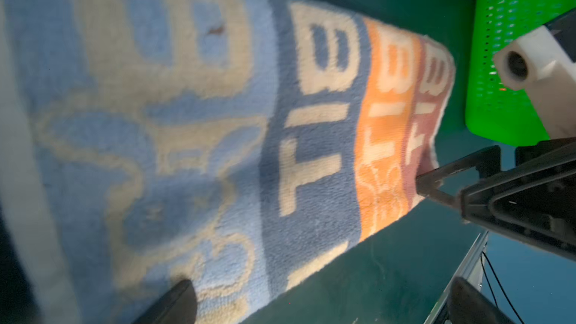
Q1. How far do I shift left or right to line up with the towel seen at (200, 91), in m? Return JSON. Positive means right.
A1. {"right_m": -0.041}

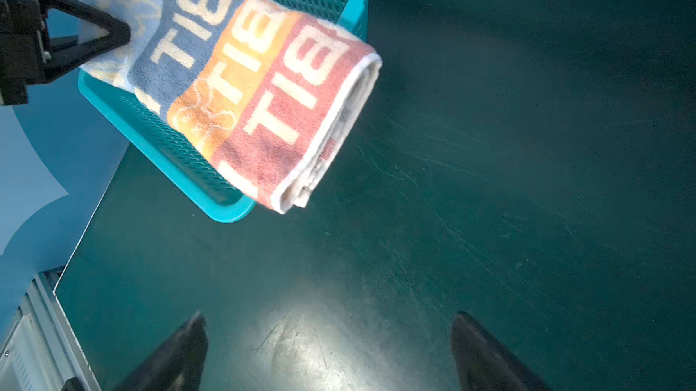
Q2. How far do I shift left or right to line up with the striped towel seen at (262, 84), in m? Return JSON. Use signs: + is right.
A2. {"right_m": -0.047}

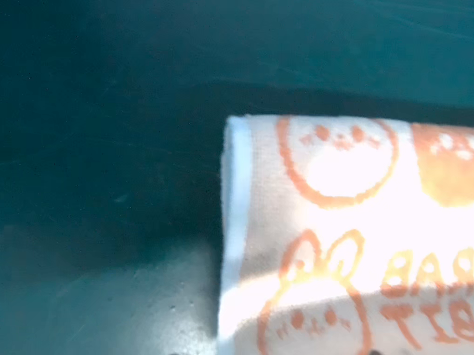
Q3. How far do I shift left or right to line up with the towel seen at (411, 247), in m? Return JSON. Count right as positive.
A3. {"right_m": 0.056}

